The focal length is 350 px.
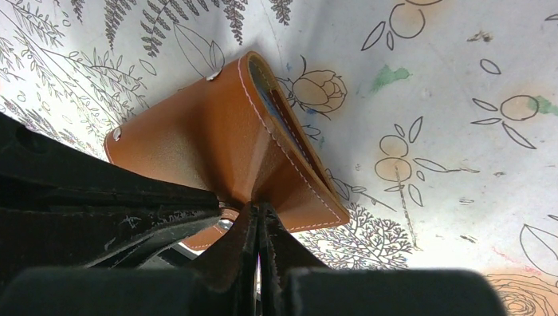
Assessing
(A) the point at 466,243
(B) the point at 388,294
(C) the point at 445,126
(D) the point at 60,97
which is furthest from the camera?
(D) the point at 60,97

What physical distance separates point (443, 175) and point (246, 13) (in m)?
0.086

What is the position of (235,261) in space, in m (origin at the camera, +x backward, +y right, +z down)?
(-0.083, -0.011, 0.025)

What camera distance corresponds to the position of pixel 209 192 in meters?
0.148

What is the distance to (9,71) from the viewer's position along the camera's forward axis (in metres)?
0.197

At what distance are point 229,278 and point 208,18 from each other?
92 millimetres

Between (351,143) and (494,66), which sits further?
(351,143)

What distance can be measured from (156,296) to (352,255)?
0.144m

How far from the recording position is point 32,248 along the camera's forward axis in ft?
0.232

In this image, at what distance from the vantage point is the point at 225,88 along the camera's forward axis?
11.9 centimetres

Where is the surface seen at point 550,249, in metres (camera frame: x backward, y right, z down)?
(-0.119, 0.091, 0.031)

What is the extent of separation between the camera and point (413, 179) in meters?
0.126

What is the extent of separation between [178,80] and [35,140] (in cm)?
6.9

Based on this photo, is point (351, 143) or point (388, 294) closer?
point (388, 294)

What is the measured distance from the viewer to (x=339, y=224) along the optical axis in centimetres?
14.0

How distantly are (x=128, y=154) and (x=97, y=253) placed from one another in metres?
0.084

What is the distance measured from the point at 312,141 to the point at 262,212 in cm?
3.3

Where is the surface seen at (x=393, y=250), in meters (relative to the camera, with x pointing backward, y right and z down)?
(-0.150, 0.049, 0.040)

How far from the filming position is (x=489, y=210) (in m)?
0.120

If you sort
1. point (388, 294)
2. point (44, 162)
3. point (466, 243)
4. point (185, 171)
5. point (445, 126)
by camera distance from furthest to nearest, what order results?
1. point (185, 171)
2. point (466, 243)
3. point (445, 126)
4. point (44, 162)
5. point (388, 294)

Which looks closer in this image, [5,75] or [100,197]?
[100,197]

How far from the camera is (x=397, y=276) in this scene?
1.34 inches

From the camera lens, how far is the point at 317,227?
5.78 inches
